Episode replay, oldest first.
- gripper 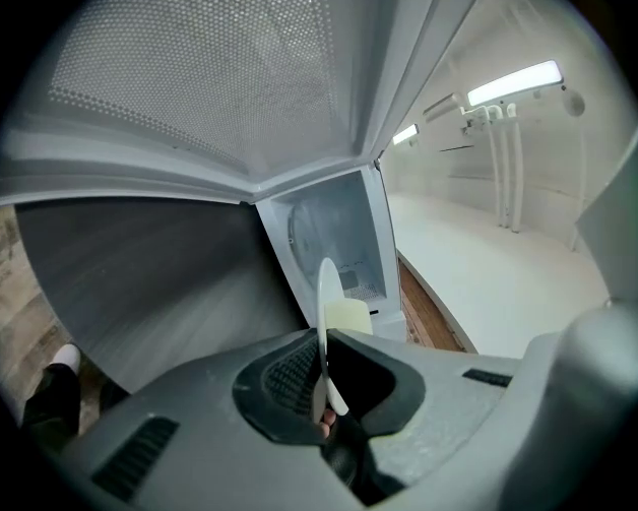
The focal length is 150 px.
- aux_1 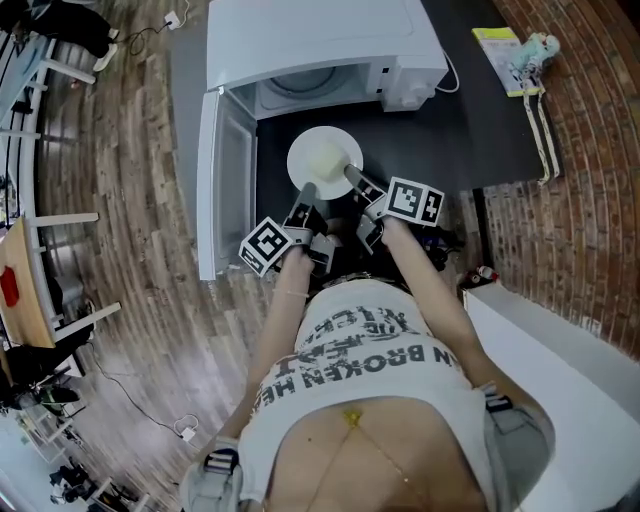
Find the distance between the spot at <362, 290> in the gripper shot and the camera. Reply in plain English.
The depth is 0.399m.
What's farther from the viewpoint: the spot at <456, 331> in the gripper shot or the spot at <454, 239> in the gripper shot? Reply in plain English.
The spot at <454, 239> in the gripper shot is further away.
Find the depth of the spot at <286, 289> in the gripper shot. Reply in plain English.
I'd estimate 0.362m.
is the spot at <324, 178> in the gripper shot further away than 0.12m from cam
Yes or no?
Yes
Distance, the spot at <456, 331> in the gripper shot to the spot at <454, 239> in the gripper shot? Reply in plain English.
Around 1.059m, point to point.
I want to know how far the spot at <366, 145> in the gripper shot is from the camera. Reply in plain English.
About 0.163m from the camera.
